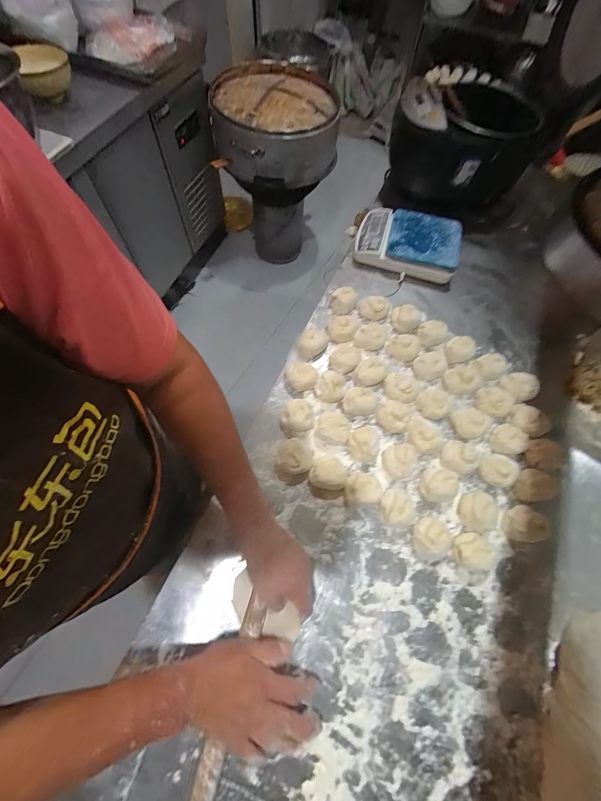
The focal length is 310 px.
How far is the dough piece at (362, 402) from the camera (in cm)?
54.5
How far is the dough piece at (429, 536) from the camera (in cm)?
45.7
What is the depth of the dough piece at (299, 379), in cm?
55.6
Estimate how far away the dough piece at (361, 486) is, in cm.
48.6
